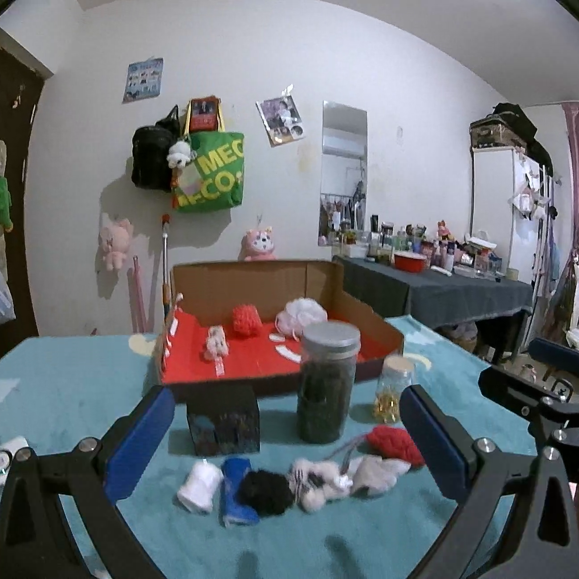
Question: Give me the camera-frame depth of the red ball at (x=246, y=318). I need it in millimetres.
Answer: about 497 mm

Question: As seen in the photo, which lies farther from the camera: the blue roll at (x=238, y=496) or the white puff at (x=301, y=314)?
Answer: the white puff

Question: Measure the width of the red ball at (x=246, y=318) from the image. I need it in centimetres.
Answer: about 5 cm

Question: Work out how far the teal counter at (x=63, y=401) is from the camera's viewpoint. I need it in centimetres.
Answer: about 28 cm

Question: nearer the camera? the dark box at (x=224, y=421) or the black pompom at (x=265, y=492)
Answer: the black pompom

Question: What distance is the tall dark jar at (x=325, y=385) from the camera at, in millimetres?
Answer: about 245 mm

